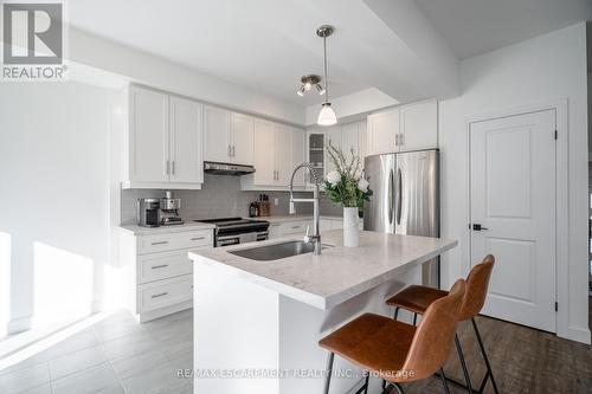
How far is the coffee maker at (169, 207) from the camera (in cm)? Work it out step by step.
Opposite edges: (171, 190), (171, 224)
Real size ≈ 37.5 cm
Size in pixels = 224 − 190 = 34 px
Focal length ≈ 280 px
Depth = focal length × real size ÷ size in pixels = 280 × 37.5 ÷ 34 = 308.8 cm
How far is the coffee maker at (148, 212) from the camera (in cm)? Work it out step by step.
Opposite edges: (148, 198), (148, 226)
Real size ≈ 30.1 cm
Size in pixels = 226 − 198 = 28 px
Depth = focal length × real size ÷ size in pixels = 280 × 30.1 ÷ 28 = 301.0 cm
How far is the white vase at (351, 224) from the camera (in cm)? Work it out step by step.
Opposite edges: (351, 207), (351, 247)
Real size ≈ 26.4 cm
Size in pixels = 247 − 207 = 40 px
Depth = focal length × real size ÷ size in pixels = 280 × 26.4 ÷ 40 = 184.8 cm
